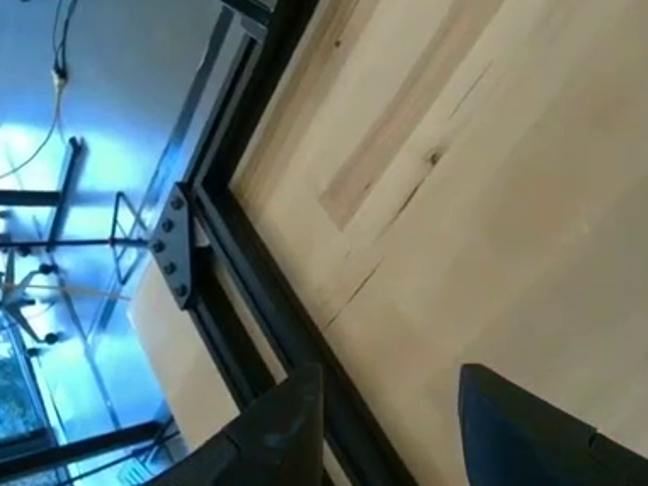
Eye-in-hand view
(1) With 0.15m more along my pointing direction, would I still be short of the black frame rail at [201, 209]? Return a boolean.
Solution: True
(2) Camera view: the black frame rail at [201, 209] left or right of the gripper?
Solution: left
